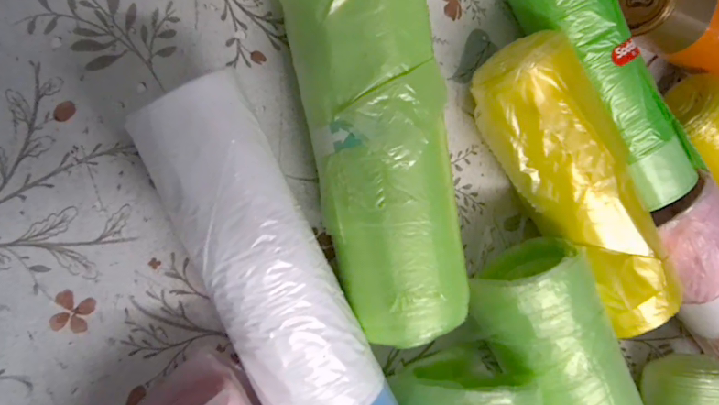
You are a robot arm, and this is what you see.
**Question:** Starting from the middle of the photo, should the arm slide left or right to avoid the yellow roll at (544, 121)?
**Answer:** Left.

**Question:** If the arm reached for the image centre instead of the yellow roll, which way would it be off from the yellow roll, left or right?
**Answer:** Left.

